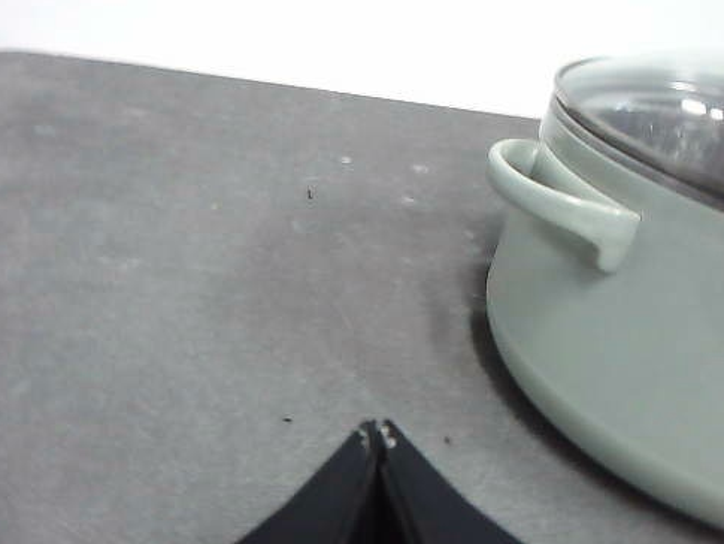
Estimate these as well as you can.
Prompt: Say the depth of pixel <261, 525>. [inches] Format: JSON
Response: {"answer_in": 3.5}

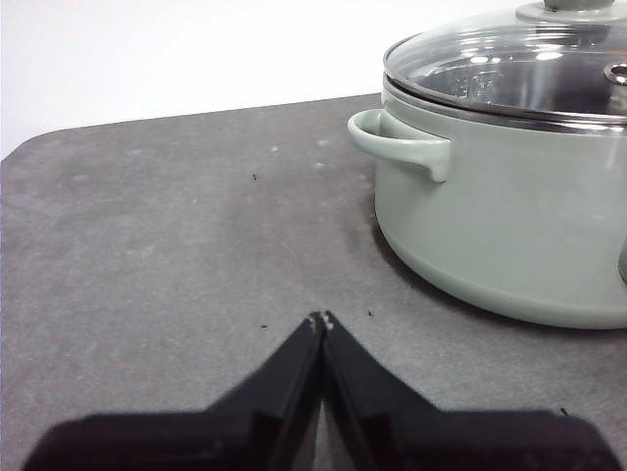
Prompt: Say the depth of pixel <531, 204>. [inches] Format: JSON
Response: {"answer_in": 8.9}

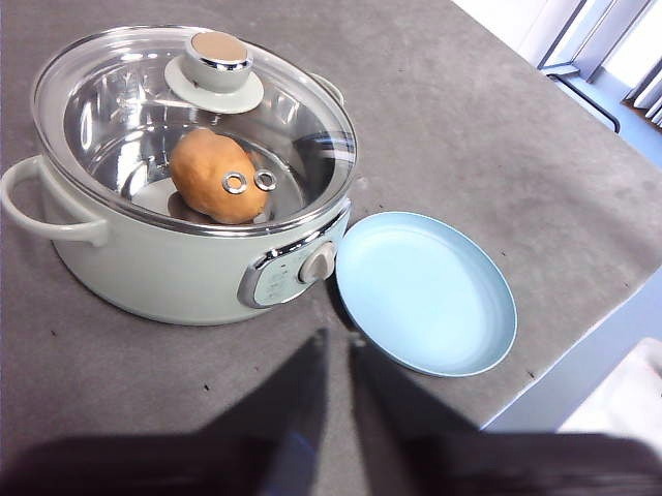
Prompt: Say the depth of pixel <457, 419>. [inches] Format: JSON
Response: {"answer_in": 3.2}

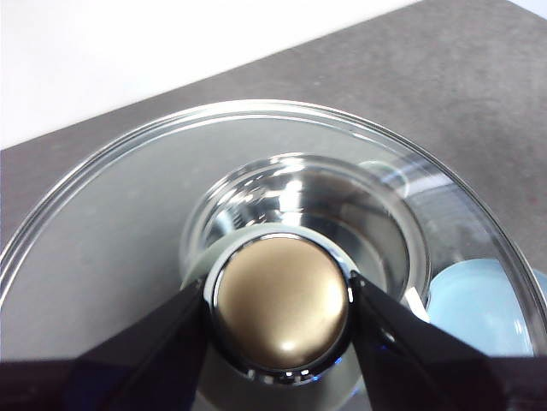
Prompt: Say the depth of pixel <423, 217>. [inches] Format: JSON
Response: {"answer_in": 7.3}

